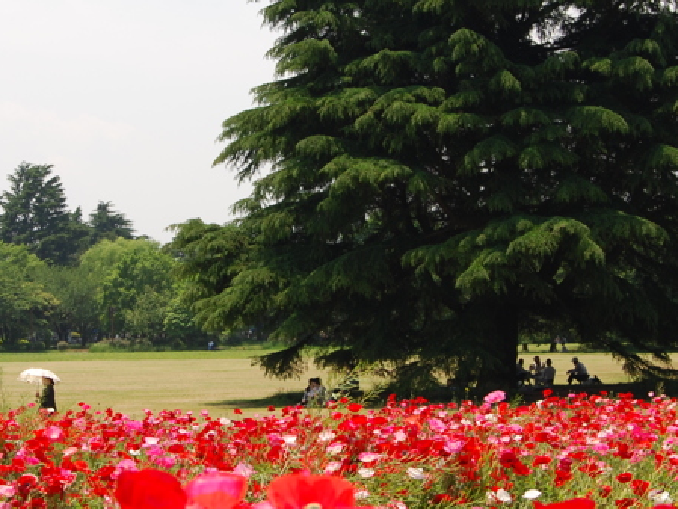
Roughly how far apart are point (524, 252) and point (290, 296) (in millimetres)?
4924

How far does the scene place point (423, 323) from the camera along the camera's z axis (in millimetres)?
24254

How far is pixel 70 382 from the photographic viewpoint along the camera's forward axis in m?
35.0

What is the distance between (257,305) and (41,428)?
618 inches

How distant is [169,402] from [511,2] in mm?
10771

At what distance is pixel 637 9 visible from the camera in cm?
2420

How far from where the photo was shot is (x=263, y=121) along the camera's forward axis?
24703 mm

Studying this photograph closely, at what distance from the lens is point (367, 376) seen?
26064mm

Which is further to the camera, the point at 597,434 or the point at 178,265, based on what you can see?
the point at 178,265

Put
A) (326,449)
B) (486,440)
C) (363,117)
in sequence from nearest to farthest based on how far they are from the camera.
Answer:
(326,449)
(486,440)
(363,117)

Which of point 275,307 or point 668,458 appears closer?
point 668,458

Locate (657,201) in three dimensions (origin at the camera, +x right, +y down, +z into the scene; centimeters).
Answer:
(675, -116, 2499)

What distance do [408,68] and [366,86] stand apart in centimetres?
108

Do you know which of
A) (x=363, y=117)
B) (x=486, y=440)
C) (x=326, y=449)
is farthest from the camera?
(x=363, y=117)

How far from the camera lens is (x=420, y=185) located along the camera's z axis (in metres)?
22.3

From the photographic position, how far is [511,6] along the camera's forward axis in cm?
2358

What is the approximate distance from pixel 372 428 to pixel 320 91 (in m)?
17.2

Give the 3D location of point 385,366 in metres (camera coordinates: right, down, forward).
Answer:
(1.03, 2.50, 26.13)

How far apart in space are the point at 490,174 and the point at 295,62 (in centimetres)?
473

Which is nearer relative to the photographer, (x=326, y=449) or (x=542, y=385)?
(x=326, y=449)

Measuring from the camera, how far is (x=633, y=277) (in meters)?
25.6

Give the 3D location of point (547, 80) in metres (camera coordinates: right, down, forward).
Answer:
(4.22, -3.55, 23.46)

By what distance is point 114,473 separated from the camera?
16.9 ft
